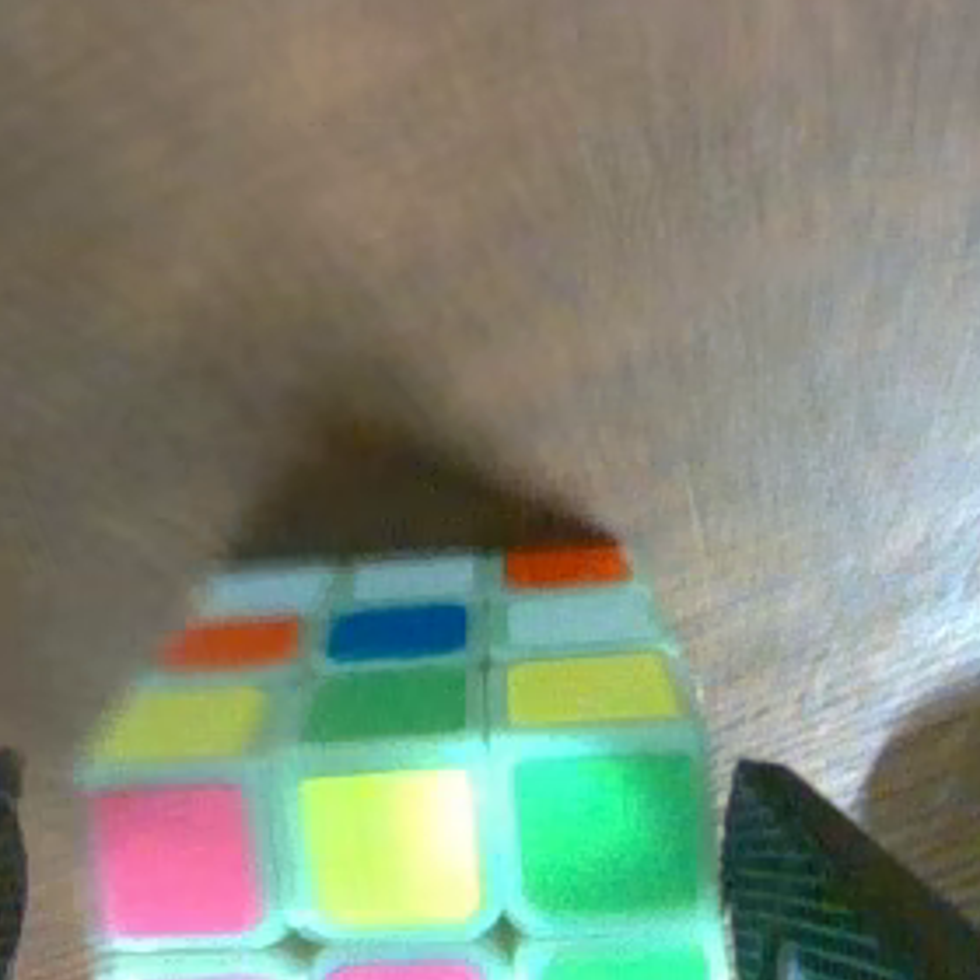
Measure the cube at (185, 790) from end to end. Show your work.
Real size ≈ 2.4 cm
Opposite edges: (185, 684), (185, 946)
Size in pixels = 946 − 684 = 262 px
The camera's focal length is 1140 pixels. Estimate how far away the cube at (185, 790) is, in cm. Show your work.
Depth = focal length × real size ÷ size in pixels = 1140 × 2.4 ÷ 262 = 10.4 cm
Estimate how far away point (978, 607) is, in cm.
14.5
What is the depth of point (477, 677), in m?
0.11
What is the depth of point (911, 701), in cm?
14.8
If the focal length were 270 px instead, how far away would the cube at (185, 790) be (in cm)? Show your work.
Depth = focal length × real size ÷ size in pixels = 270 × 2.4 ÷ 262 = 2.5 cm
